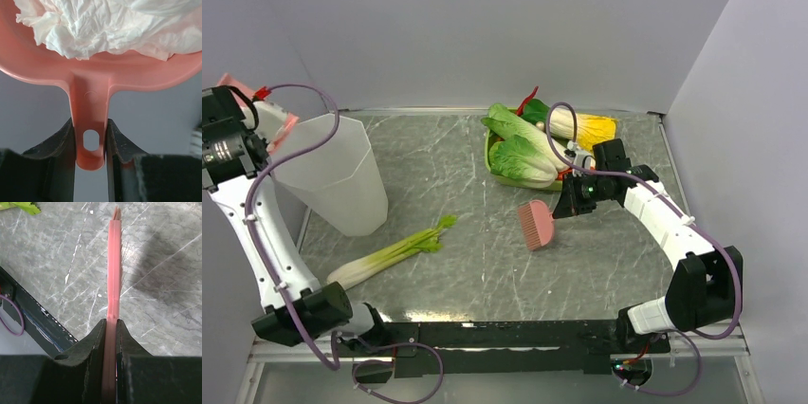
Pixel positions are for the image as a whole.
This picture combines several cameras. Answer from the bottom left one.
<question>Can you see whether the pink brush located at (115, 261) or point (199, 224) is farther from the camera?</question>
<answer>point (199, 224)</answer>
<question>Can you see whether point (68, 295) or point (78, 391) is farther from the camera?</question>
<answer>point (68, 295)</answer>
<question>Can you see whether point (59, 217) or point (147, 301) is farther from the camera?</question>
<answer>point (59, 217)</answer>
